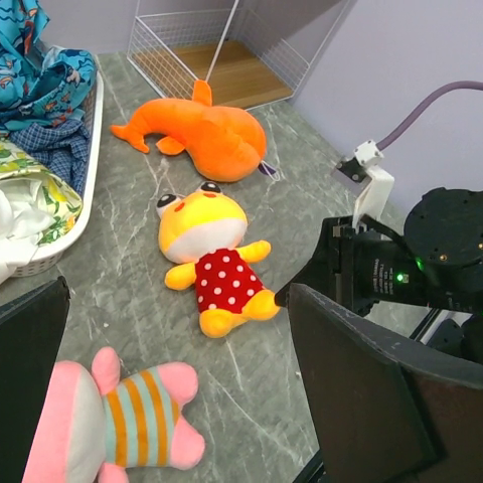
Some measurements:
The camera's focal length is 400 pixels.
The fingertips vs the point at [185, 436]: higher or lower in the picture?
higher
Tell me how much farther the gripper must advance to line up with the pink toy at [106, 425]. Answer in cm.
1.1 cm
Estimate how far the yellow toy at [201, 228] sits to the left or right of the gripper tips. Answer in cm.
right by 1.3 cm
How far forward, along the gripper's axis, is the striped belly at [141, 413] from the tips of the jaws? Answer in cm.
2.3 cm
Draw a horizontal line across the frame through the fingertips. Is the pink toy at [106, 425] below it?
yes
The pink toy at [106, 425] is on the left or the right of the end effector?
left
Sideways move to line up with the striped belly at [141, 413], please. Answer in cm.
left by 4.0 cm
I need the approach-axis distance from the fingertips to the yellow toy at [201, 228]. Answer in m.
0.230 m
